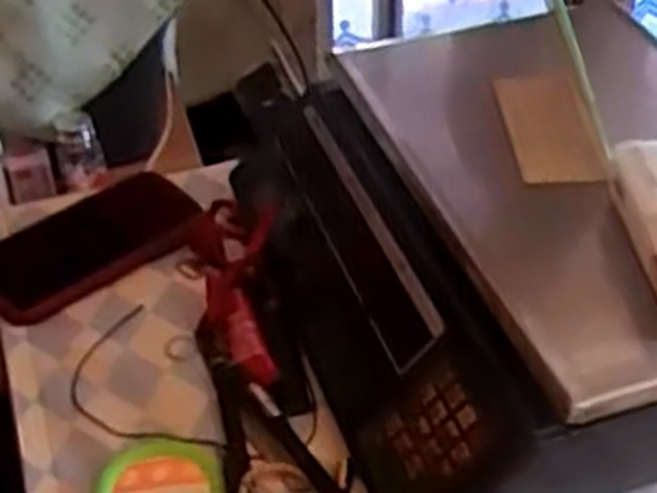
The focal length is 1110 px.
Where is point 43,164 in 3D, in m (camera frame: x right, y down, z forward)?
(-0.259, -0.076, 1.016)

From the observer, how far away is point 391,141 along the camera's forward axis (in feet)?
2.471

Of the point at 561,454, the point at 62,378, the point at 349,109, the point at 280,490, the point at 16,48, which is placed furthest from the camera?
the point at 16,48

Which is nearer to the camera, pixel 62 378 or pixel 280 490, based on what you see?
pixel 280 490

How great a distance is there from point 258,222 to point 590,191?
22.0cm

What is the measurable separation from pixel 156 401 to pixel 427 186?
0.215 m

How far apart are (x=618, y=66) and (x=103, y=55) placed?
0.463 metres

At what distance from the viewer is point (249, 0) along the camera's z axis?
5.258ft

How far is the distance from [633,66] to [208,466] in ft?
1.869

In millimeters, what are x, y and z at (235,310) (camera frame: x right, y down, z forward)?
(-58, 39, 706)

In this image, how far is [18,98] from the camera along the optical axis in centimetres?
98.4

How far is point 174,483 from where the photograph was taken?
0.619m

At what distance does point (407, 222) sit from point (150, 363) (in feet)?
0.606

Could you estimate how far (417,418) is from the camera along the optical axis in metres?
0.595

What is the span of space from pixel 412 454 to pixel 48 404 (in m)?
0.232

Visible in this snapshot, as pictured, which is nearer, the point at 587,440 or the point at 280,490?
the point at 587,440

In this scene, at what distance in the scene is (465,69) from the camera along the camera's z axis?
30.66 inches

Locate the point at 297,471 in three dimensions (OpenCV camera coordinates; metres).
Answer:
(-0.017, 0.124, 0.629)

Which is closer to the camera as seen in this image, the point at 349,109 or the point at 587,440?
the point at 587,440

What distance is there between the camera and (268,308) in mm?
745

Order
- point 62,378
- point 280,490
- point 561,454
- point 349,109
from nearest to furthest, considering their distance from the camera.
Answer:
point 561,454 < point 280,490 < point 62,378 < point 349,109

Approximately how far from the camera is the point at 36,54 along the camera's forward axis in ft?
3.160

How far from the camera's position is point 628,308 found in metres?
0.585
